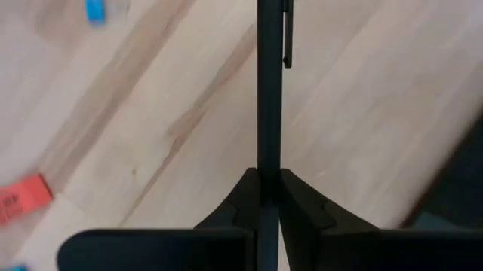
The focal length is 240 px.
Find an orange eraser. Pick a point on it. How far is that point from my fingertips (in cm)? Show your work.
Where the fingertips would meet: at (266, 178), depth ~ 10.9 cm
Orange eraser: at (26, 196), depth ~ 16.7 cm
Forward = object depth - fingertip depth = 16.7 - 10.9 = 5.8 cm
Right of the fingertips ~ -16.1 cm
Down from the fingertips ~ 2.3 cm
Straight-line distance = sqrt(forward**2 + right**2 + down**2) = sqrt(5.8**2 + (-16.1)**2 + 2.3**2) = 17.3 cm
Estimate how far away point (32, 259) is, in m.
0.172
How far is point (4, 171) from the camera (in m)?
0.169
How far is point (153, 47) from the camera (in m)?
0.162
